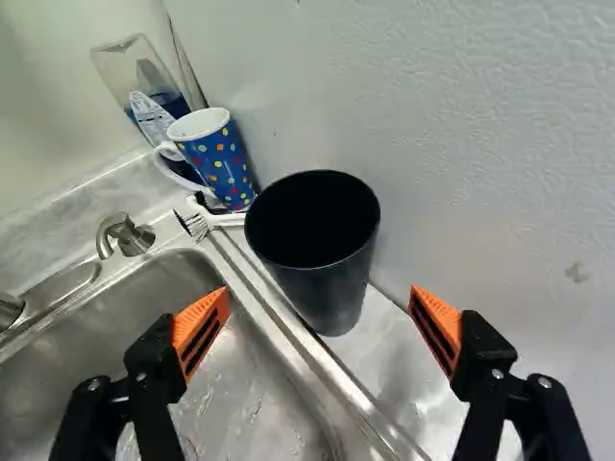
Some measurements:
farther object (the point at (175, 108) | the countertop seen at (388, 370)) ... point at (175, 108)
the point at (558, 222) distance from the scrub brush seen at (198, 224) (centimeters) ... 38.9
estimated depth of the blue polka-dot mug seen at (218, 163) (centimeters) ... 33.3
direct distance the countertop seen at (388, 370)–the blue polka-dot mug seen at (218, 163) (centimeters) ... 34.2
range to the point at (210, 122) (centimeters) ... 33.1
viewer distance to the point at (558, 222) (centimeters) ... 10.4
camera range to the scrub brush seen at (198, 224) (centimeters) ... 35.6
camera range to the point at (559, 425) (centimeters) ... 8.2
